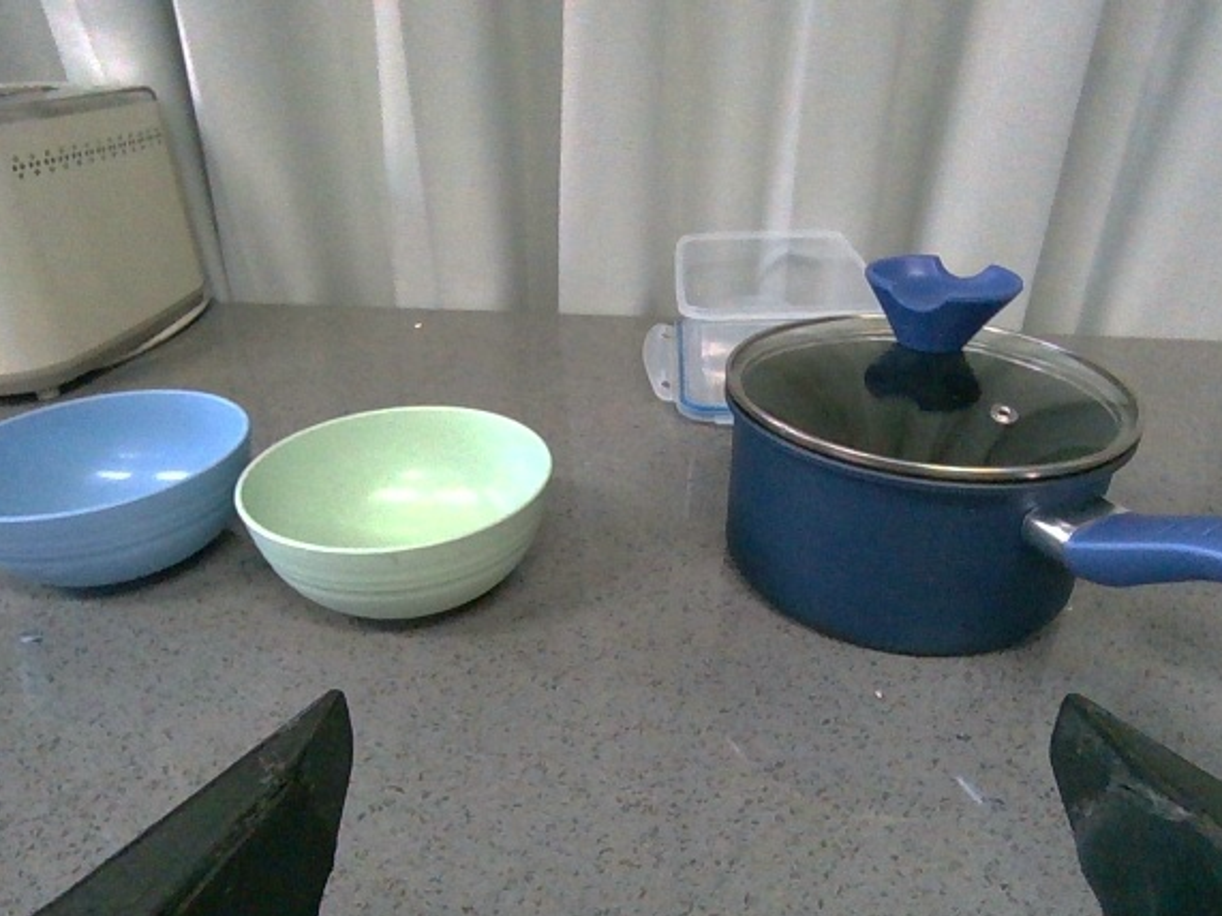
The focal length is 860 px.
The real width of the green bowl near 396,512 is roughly twelve centimetres.
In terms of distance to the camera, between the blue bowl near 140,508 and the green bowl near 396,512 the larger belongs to the green bowl.
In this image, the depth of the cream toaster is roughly fifty-six centimetres.
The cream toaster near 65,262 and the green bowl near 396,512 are thirty-four centimetres apart.
